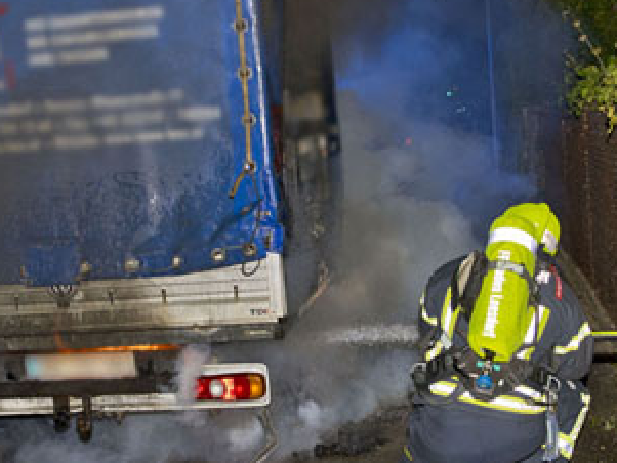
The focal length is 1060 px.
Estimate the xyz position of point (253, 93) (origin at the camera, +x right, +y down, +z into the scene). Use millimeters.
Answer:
(-272, -674, 5180)

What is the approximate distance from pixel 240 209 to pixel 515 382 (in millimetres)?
1675

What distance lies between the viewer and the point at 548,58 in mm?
15655

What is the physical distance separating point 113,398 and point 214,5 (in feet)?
6.92

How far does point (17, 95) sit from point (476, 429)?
8.93 ft

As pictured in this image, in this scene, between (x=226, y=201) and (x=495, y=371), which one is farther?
(x=226, y=201)

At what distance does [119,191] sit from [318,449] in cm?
193

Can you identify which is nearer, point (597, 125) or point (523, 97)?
point (597, 125)

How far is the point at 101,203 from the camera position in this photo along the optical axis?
5.24 metres

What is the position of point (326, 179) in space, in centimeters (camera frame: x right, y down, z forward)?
(13, -37, 757)

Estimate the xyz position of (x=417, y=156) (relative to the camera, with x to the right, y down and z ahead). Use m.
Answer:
(1.42, -0.98, 14.09)

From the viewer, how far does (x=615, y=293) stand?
25.9 ft

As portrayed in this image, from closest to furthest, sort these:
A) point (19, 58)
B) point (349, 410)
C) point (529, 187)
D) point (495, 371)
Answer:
point (495, 371)
point (19, 58)
point (349, 410)
point (529, 187)

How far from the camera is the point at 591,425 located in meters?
6.18

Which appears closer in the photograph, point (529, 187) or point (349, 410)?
point (349, 410)

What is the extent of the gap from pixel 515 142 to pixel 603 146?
42.8 feet

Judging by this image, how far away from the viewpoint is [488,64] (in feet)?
79.9

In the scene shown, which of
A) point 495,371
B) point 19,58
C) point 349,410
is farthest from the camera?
point 349,410

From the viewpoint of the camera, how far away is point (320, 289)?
6.82 meters

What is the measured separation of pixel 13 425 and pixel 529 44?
12.0 m

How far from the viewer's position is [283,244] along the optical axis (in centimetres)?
536

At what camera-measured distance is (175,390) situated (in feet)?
18.1

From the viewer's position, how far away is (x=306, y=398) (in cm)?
667
